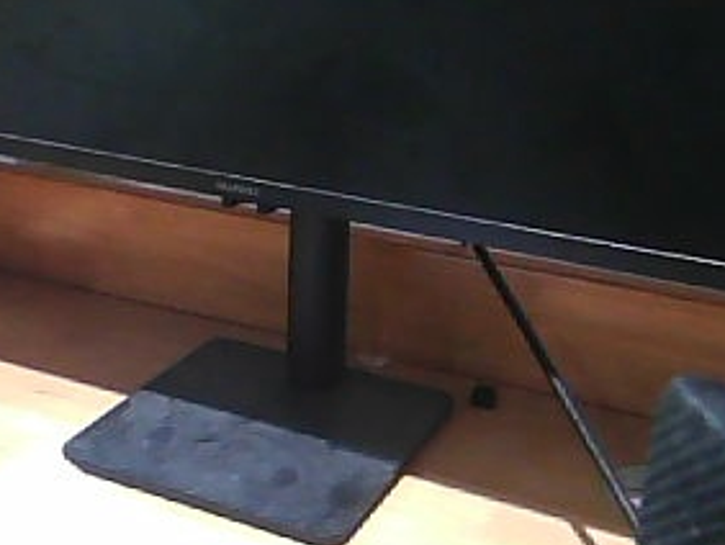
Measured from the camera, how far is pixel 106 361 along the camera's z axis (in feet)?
2.706

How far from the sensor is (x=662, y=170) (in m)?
0.568

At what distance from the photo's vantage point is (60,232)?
0.922 metres

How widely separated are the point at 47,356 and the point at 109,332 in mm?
50

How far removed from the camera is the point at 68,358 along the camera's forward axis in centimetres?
82.7

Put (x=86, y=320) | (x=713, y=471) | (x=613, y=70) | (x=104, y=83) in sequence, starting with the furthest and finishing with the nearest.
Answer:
(x=86, y=320) > (x=104, y=83) > (x=613, y=70) > (x=713, y=471)

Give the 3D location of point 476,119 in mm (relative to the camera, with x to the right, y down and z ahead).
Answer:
(53, -72, 601)

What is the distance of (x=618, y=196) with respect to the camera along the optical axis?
581 mm

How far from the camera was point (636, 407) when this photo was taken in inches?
31.02

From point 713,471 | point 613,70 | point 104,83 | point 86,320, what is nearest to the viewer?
point 713,471

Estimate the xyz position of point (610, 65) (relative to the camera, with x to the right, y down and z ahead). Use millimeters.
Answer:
(109, -92, 567)

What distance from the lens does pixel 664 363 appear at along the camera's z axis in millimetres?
766

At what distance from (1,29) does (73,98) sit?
66mm

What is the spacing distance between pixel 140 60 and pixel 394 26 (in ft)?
0.502

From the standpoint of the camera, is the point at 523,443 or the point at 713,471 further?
the point at 523,443

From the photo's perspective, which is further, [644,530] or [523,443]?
[523,443]

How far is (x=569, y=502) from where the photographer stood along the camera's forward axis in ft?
2.269

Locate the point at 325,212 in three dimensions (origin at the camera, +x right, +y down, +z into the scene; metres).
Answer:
(-0.020, -0.031, 0.650)

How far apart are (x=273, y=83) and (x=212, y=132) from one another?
4.8 centimetres

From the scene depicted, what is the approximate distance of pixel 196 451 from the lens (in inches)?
27.79

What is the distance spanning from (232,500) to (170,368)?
0.527 feet

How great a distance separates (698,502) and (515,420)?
670 mm

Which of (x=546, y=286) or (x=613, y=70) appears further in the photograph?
(x=546, y=286)
